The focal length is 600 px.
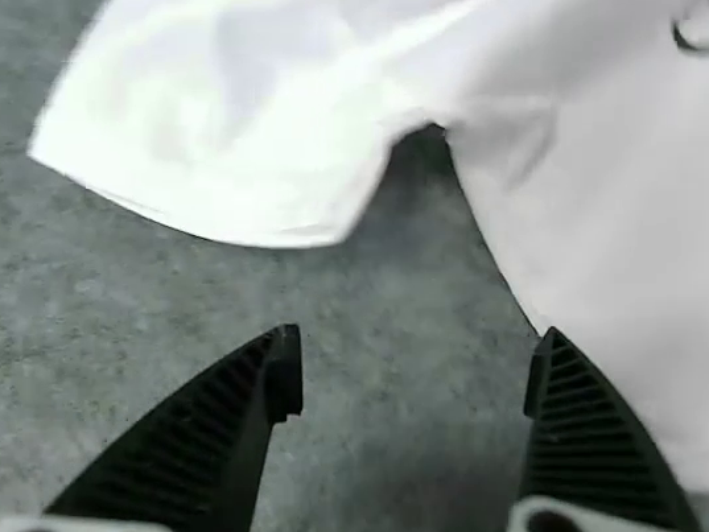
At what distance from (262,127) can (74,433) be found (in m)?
0.120

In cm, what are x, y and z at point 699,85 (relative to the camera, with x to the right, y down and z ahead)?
(10.4, -5.5, 18.5)

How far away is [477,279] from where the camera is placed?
19.6 centimetres

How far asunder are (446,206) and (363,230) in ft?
0.089

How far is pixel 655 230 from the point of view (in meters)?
0.194

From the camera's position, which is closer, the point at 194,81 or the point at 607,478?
the point at 607,478

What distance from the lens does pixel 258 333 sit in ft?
0.642

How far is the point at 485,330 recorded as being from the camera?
20.0 centimetres

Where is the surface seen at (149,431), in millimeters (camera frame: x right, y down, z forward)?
(-33, 26, 95)

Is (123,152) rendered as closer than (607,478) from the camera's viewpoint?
No

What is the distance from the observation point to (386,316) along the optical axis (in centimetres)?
19.7

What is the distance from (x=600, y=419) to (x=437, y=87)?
10.9 cm

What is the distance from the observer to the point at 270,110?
0.182 m

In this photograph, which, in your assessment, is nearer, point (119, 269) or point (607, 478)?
point (607, 478)

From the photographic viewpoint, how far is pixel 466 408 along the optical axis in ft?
0.673

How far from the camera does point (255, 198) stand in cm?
18.5

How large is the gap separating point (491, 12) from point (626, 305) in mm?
99

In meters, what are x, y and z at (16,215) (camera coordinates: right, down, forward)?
(-0.106, -0.016, 0.184)

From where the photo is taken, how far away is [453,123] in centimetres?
17.7

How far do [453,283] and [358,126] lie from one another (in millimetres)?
59

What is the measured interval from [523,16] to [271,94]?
77 mm
